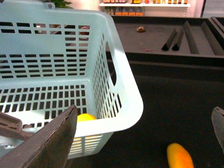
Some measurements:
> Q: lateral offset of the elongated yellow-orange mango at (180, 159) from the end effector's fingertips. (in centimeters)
11 cm to the right
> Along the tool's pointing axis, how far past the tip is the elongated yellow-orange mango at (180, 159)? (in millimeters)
159 mm
